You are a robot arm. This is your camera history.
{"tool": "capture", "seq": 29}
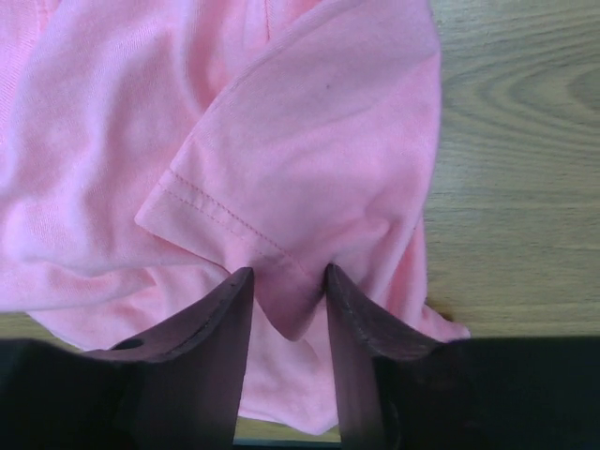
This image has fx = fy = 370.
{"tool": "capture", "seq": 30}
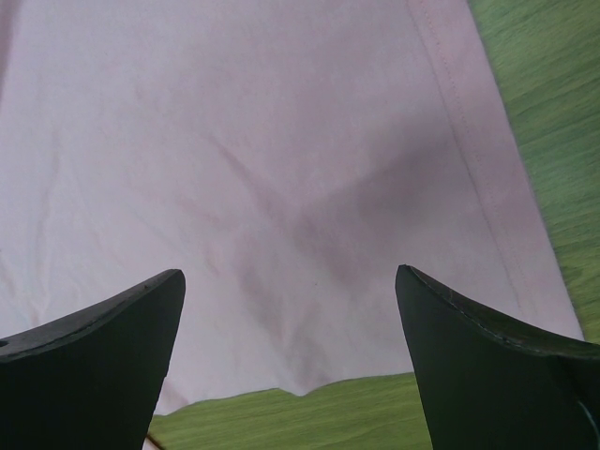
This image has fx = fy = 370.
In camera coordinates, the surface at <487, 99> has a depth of 17 centimeters.
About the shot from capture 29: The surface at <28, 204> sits 13 centimeters from the camera.
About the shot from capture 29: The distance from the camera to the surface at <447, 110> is 13 centimeters.
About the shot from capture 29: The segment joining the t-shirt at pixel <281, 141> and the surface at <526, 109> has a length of 9 centimeters.
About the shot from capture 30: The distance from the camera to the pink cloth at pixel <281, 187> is 22 centimeters.
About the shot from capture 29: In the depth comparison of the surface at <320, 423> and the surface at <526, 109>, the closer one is the surface at <526, 109>.
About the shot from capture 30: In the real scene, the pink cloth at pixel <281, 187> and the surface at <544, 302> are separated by 15 centimeters, point to point.
